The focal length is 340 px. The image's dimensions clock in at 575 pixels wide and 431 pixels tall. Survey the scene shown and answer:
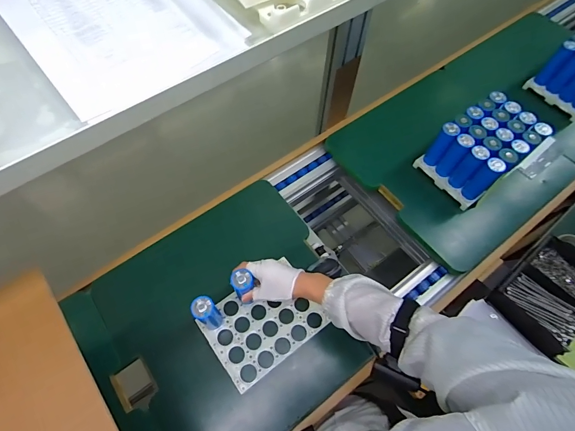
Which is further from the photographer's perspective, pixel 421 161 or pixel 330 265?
pixel 421 161

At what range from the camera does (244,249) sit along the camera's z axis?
79.8 cm

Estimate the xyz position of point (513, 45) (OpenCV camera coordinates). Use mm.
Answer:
(697, -526, 1073)

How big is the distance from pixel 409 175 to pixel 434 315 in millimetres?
502

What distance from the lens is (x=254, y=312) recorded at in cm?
73.1

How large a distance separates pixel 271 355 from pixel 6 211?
2.064 meters

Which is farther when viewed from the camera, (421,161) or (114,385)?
(421,161)

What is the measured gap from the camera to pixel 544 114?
42.78 inches

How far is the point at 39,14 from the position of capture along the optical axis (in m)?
0.332

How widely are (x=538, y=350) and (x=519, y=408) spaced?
2.034 feet

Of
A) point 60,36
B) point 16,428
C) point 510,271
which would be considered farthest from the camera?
point 510,271

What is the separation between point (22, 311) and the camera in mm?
514

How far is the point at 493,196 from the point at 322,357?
0.608 m

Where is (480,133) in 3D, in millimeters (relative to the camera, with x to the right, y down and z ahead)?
(450, -192, 808)

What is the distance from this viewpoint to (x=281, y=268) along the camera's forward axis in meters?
0.646

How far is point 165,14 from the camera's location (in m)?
0.350

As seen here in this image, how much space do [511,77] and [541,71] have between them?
8.2cm

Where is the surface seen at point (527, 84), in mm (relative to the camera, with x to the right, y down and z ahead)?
(755, -414, 1095)

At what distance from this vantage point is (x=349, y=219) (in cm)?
145.7

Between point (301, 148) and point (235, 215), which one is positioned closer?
point (235, 215)

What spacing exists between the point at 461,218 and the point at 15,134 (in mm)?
892

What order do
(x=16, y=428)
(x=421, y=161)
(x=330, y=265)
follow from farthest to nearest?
1. (x=421, y=161)
2. (x=330, y=265)
3. (x=16, y=428)

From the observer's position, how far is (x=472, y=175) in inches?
32.91
